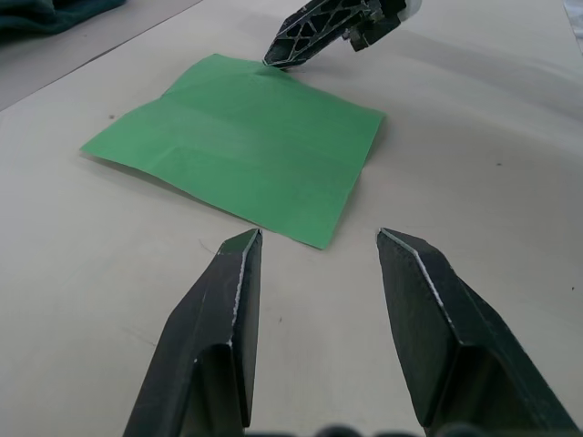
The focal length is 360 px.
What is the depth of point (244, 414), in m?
0.065
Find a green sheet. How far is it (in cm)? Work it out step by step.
Location: (219, 141)
Opposite edges: (156, 100), (354, 183)
Apparent size = √((354 − 156)² + (183 − 100)²) = 215 px
Actual size ≈ 13.9 cm
Distance from the camera = focal length × actual size ÷ apparent size = 360 × 13.9 ÷ 215 = 23.3 cm
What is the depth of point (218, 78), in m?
0.258
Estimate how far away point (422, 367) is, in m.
0.070
